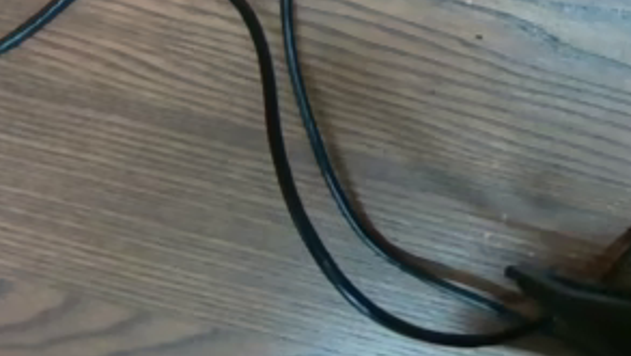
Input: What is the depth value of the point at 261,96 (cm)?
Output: 29
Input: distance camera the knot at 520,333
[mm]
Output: 289
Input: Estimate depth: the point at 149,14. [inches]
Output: 11
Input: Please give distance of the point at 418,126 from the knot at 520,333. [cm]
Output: 10
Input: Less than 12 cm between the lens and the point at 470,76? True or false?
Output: False
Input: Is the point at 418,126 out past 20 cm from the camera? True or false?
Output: True
